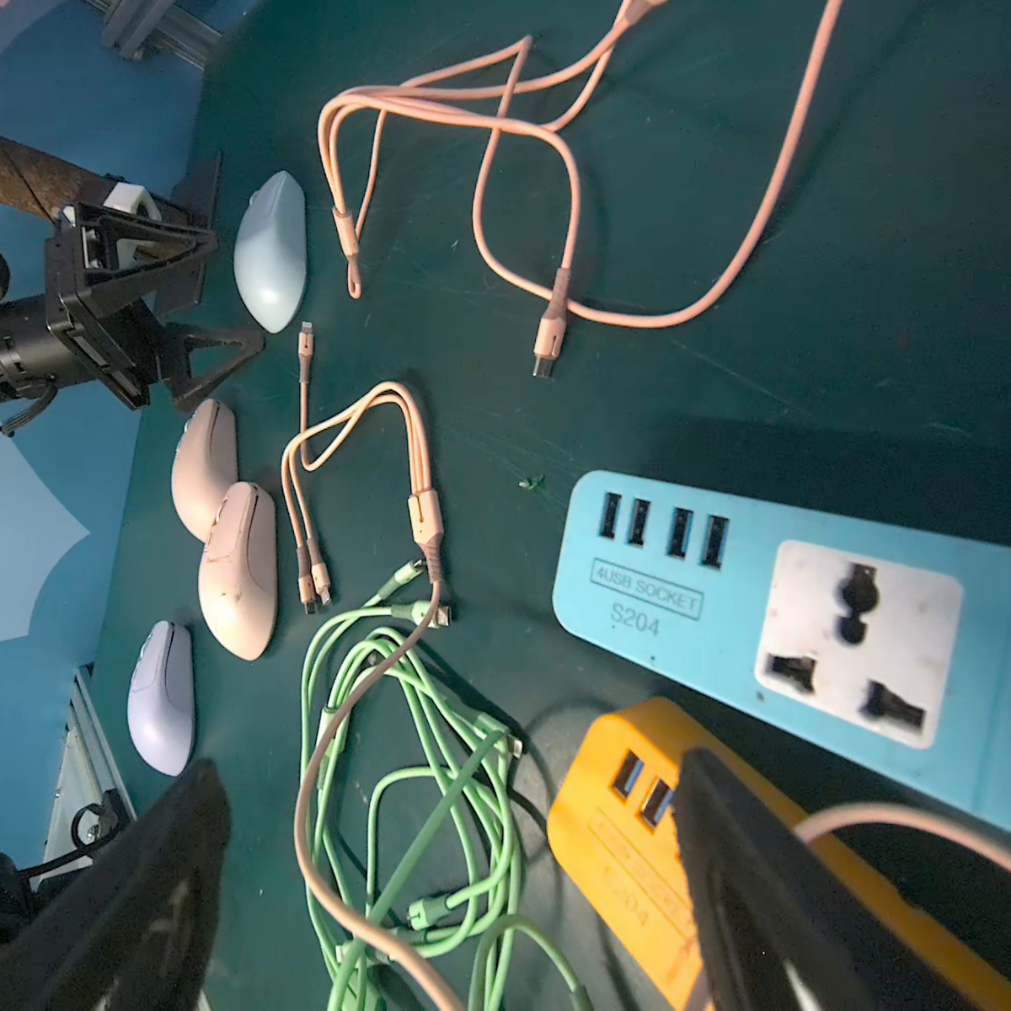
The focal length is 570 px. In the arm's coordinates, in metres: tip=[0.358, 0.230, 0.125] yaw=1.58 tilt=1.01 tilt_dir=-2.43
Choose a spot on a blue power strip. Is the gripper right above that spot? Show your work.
Blue power strip: at (853, 630)
Going straight down, the gripper lands at: (710, 722)
Offset right in the image ≈ 0.045 m
Offset up in the image ≈ 0.026 m
Image right, in the arm's axes = (cos(yaw), sin(yaw)) = (cos(1.58), sin(1.58)) = (-0.009, 1.000)
Image up, in the arm's axes = (-sin(yaw), cos(yaw)) = (-1.000, -0.009)
Move = offset right * image right + offset up * image up = 0.045 * (-0.009, 1.000) + 0.026 * (-1.000, -0.009) = (-0.026, 0.045) m
New position = tip + move = (0.358, 0.230) + (-0.026, 0.045) = (0.332, 0.275) m
Length of the move = sqrt((-0.026)^2 + 0.045^2) = 0.052 m
Lined up (within 0.02 m)? 0.052 >= 0.02, so no
